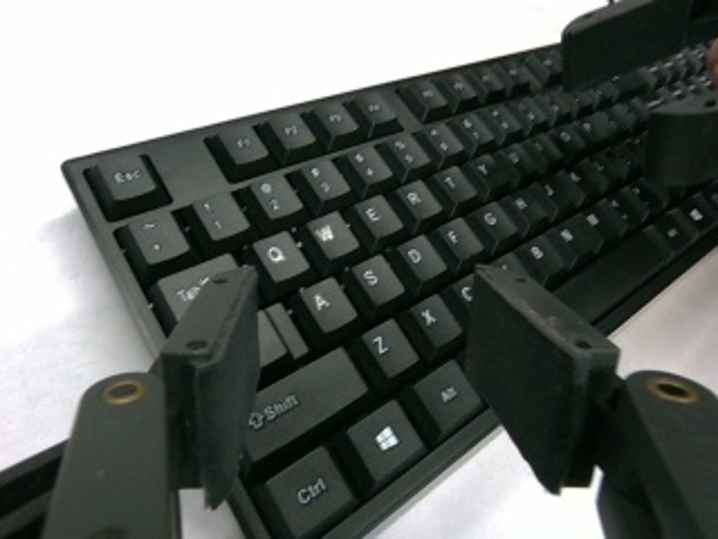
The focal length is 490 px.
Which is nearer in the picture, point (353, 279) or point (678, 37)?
point (353, 279)

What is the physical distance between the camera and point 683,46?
181mm

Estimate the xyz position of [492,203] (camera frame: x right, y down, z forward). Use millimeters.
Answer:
(51, -26, 192)

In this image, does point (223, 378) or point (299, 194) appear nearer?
point (223, 378)

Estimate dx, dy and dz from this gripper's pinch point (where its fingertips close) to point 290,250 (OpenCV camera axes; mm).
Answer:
(-22, -13, 29)

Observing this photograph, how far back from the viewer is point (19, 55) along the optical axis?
168 mm

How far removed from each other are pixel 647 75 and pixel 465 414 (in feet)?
0.79

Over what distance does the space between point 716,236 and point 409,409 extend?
0.19 meters

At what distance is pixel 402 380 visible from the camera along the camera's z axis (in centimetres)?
14.0

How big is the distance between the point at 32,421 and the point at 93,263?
0.05 metres

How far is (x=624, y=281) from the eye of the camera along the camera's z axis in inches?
7.54

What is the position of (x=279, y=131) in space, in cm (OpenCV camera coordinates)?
(-2.7, -4.7, 16.3)

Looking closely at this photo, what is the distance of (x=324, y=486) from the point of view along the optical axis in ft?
0.38

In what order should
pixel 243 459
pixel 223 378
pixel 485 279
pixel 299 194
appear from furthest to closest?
pixel 299 194, pixel 243 459, pixel 485 279, pixel 223 378

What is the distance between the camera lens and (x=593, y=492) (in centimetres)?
16.1

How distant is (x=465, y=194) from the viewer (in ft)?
0.59

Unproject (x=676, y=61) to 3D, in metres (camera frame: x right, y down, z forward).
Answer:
(0.187, -0.123, 0.300)

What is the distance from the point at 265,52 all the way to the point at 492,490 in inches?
7.66

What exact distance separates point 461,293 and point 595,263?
66 millimetres

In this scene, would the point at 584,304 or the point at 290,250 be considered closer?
the point at 290,250

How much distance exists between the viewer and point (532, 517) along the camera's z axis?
5.91 inches

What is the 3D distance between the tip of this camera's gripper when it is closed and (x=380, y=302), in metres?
0.03

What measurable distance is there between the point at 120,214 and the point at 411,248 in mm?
89

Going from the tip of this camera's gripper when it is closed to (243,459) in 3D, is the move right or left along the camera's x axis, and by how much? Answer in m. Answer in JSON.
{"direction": "left", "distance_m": 0.029}

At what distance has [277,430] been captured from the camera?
11.8cm

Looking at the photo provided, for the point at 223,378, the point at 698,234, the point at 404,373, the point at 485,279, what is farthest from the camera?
the point at 698,234

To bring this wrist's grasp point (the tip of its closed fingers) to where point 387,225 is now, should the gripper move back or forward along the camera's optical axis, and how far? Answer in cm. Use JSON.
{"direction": "forward", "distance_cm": 4.6}
